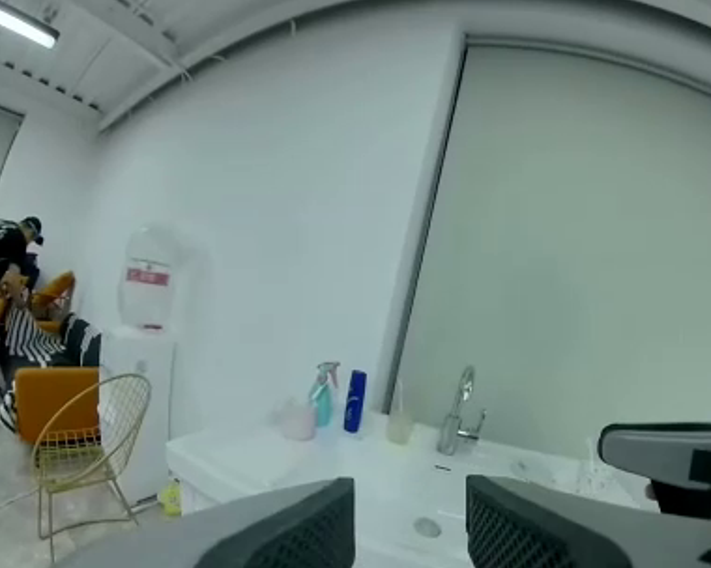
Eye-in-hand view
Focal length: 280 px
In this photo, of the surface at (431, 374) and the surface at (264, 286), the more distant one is the surface at (264, 286).
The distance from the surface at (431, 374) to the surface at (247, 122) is 150.7 centimetres.
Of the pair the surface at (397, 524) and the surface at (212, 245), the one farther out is the surface at (212, 245).
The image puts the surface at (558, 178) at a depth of 85.2 centimetres.
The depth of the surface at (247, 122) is 141.5 centimetres.
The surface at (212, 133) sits 155.4 centimetres from the camera.
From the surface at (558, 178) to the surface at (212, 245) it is 144.6 centimetres.
